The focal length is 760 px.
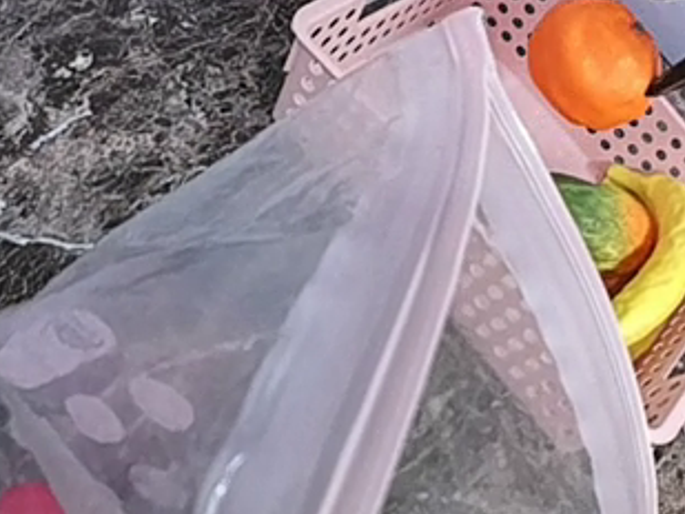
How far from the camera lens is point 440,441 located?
40.6cm

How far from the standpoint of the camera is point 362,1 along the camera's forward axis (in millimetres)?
418

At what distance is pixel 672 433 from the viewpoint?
1.200 feet

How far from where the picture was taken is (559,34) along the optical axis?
1.255 ft

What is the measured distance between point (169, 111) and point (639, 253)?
0.990ft

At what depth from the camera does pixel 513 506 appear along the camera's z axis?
40.2 centimetres

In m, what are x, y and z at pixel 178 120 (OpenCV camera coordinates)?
(-0.094, -0.081, 0.434)

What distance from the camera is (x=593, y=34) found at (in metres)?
0.375

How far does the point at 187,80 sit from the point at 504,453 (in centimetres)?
28.5

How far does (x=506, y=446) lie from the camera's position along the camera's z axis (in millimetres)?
413

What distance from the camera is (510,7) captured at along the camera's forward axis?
51.6 cm

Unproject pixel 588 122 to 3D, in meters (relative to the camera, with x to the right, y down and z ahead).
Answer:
(0.132, -0.073, 0.392)

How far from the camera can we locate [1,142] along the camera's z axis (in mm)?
388

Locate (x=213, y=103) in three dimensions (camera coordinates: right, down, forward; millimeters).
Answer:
(-75, -93, 447)

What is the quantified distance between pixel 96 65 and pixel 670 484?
44.6 cm
